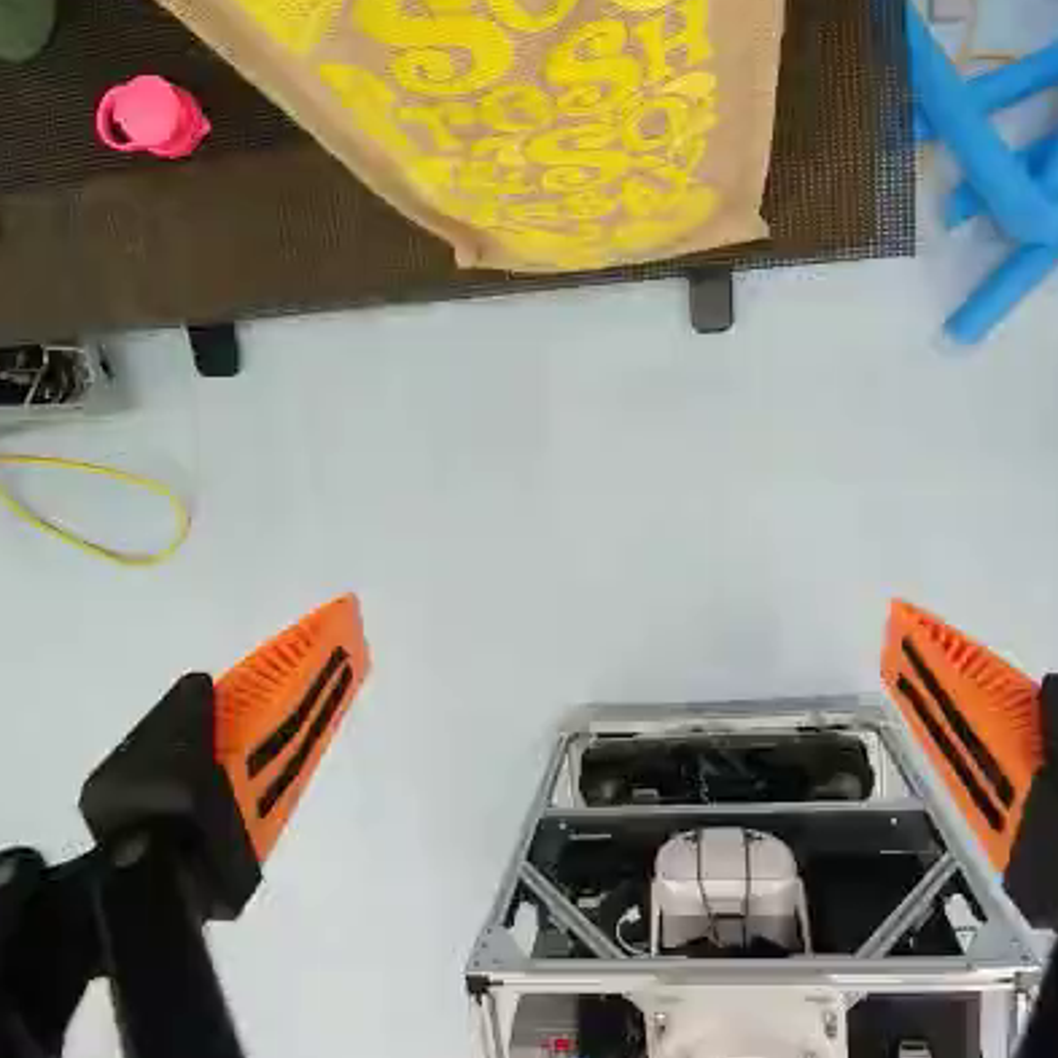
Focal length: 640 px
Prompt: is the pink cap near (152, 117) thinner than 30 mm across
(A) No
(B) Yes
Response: (A) No

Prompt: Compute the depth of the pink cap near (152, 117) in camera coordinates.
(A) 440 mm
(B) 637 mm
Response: (A) 440 mm

